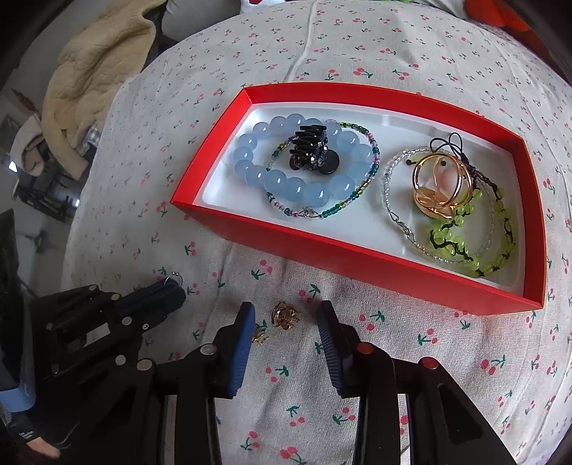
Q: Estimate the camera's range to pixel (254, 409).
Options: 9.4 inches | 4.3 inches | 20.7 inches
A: 4.3 inches
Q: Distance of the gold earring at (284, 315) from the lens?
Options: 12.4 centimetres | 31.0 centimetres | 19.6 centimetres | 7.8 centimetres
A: 12.4 centimetres
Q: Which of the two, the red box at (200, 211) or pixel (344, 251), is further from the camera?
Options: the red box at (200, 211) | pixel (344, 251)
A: the red box at (200, 211)
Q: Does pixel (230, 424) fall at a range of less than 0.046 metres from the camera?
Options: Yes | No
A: No
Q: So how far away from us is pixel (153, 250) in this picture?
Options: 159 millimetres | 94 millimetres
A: 159 millimetres
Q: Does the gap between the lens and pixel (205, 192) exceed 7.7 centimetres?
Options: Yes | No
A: Yes
